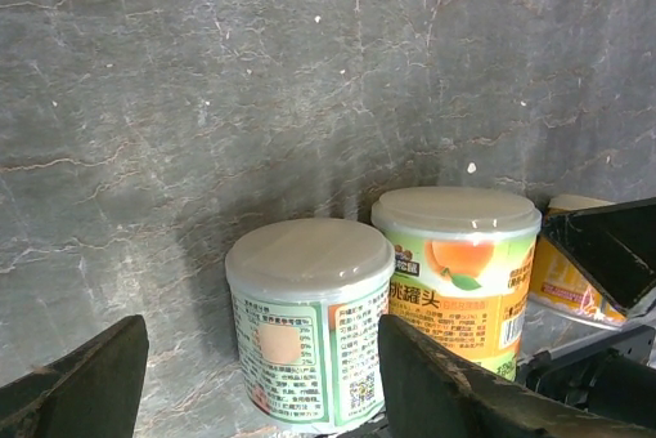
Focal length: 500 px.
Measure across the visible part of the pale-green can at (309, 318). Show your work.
True size ≈ 8.9 cm
Edges: (309, 219), (309, 432)
Apparent size = 432 - 219 = 213 px
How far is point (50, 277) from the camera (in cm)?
18.9
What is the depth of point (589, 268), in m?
0.275
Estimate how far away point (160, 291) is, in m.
0.213
